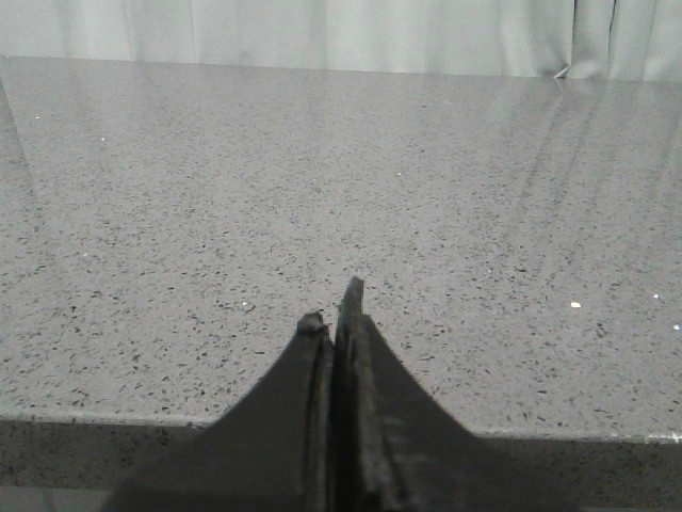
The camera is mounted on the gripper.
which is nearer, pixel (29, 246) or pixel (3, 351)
Pixel (3, 351).

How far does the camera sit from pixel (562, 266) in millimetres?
290 millimetres.

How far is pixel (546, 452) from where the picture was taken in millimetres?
188 millimetres.

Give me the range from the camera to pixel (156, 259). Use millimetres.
283 millimetres.

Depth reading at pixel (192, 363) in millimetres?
213 millimetres.

